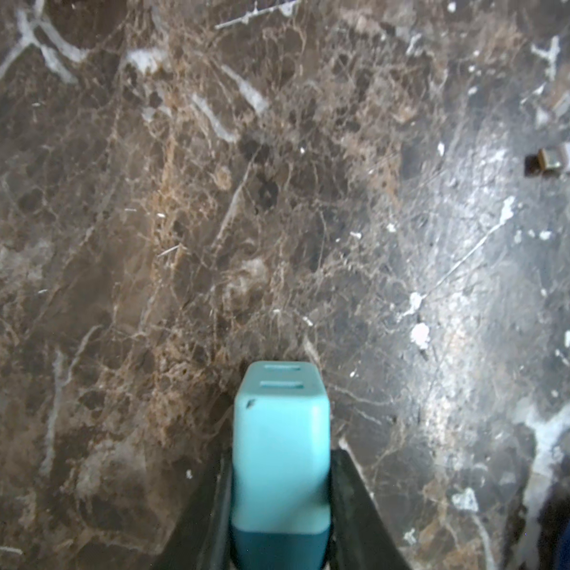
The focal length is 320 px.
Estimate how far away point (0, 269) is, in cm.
12.8
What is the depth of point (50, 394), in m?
0.13
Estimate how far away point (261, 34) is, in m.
0.12
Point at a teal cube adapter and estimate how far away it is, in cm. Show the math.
Pixel: (280, 440)
Endpoints: (232, 465), (329, 465)
Size in pixels = 329 - 232 = 97 px
Actual size ≈ 2.4 cm
Depth = focal length * actual size / size in pixels = 320 * 2.4 / 97 = 7.9 cm
